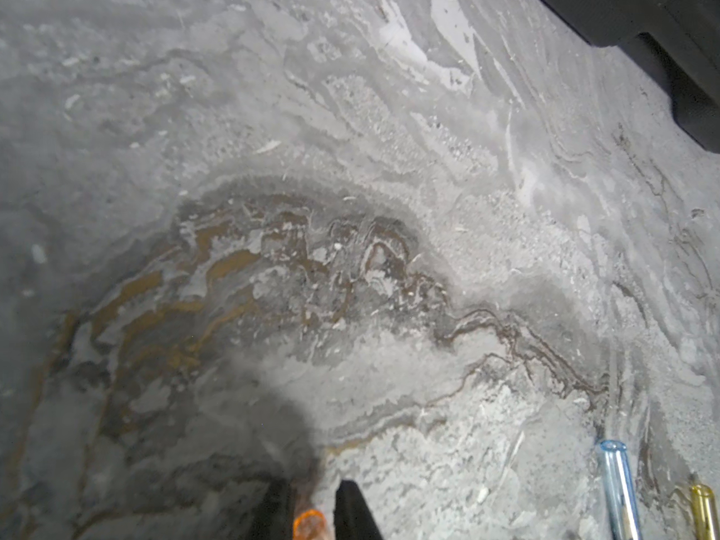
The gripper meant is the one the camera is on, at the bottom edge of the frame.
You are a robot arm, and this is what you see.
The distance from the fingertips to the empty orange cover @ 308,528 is 0.9 centimetres.
